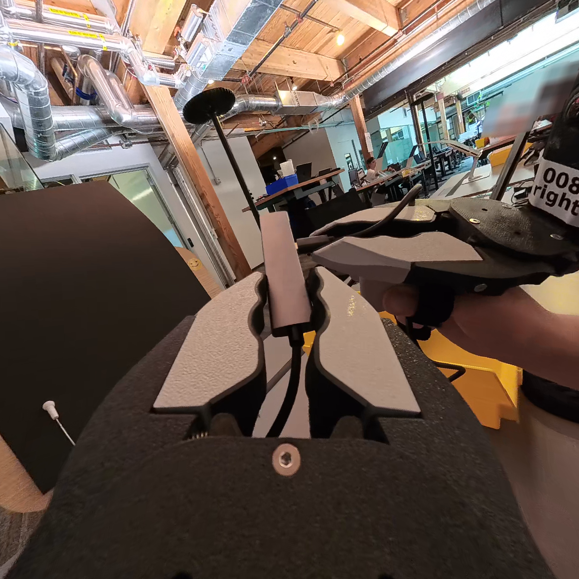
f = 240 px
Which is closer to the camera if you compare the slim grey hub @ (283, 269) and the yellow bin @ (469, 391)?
slim grey hub
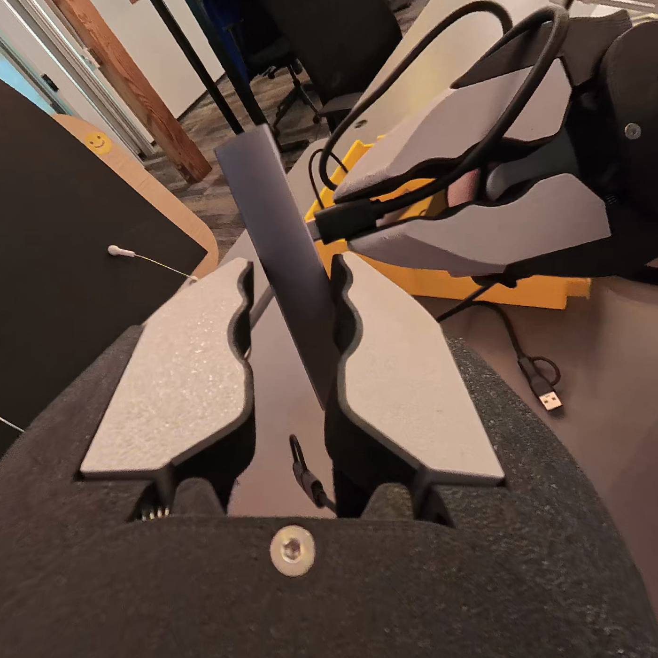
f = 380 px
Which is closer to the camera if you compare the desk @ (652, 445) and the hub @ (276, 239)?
hub
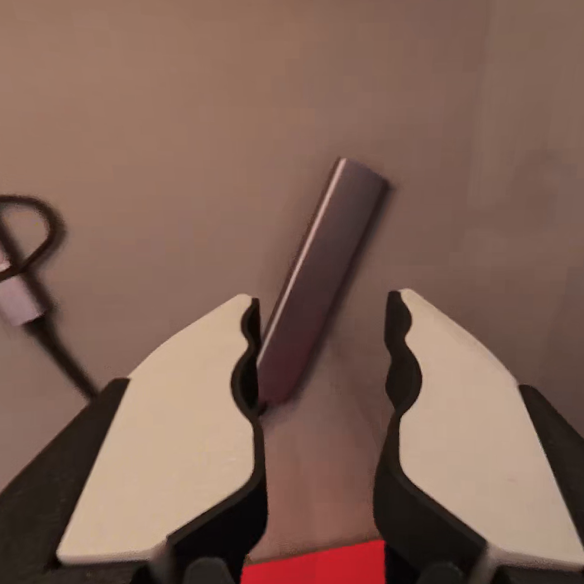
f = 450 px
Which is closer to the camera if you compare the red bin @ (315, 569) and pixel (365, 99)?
pixel (365, 99)
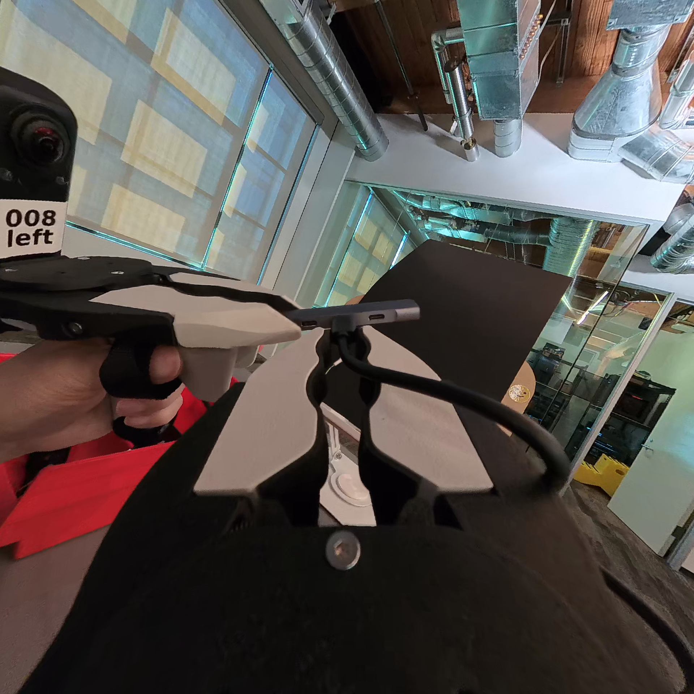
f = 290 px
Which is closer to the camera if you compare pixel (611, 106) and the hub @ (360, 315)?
hub @ (360, 315)
